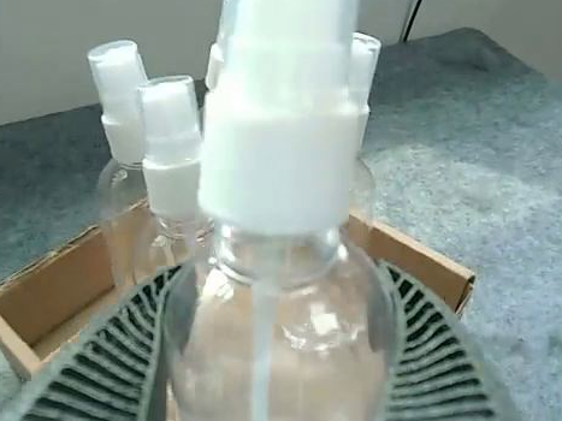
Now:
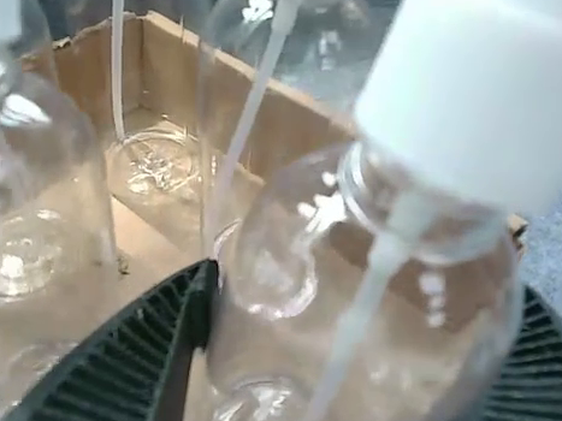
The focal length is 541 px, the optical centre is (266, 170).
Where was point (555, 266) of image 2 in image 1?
[515, 303]
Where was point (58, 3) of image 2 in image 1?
hidden
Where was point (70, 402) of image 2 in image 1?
on the gripper
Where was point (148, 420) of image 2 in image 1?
on the gripper
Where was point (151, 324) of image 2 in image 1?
on the gripper
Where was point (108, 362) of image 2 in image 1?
on the gripper
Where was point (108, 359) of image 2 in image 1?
on the gripper
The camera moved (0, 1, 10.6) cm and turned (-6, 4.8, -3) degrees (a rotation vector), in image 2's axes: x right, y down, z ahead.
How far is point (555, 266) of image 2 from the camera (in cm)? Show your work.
Match in image 1: (515, 303)
Lens distortion: small
Without the rotation = (515, 303) rotated by (6, -4.8, 3) degrees = (452, 252)
Parallax in x = 452 − 555 = -103 px
Pixels from centre = 452 − 266 = 186 px
Depth = (focal length × move right − pixels from centre × move ahead) ÷ parallax = (541 × 0 − 186 × 10.6) ÷ (-103) = (0 − 1971.6) ÷ (-103) = -1971.6 ÷ (-103) = 19.1 cm
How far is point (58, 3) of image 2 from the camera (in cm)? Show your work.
Match in image 1: hidden, so can't triangulate
Depth ≈ 28.5 cm
